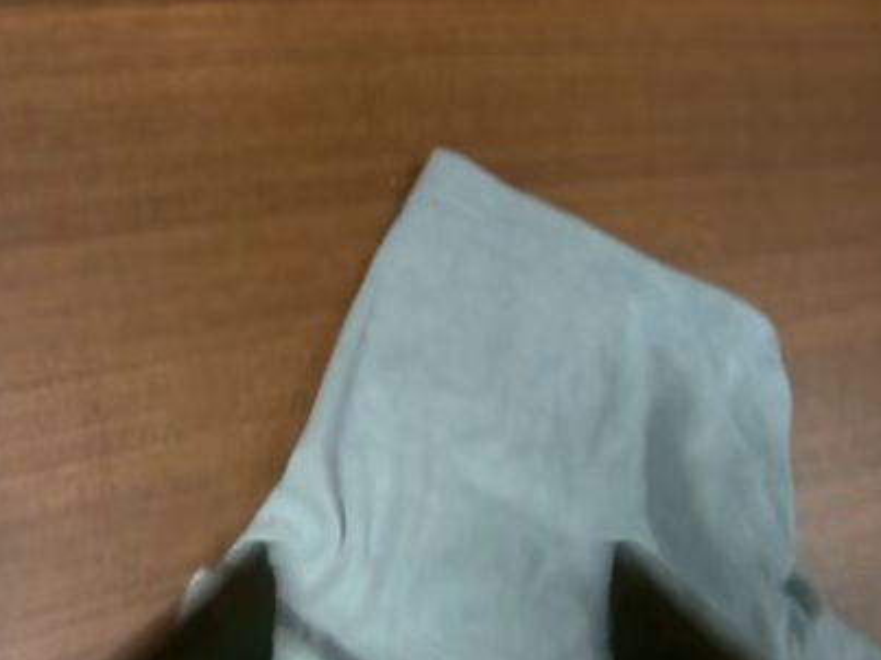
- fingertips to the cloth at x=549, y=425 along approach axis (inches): 5
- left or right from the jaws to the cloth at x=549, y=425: right
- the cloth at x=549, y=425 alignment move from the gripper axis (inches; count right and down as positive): 1, 3
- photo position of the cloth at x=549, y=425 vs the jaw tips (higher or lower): higher
